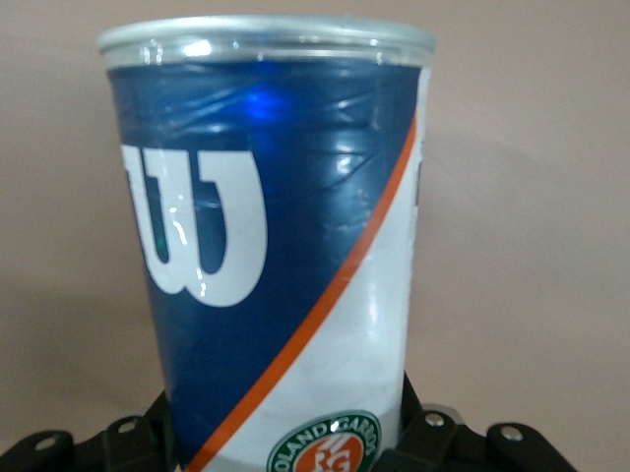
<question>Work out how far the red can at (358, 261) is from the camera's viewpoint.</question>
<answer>I can't see the red can here.</answer>
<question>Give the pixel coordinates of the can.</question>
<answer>(281, 247)</answer>
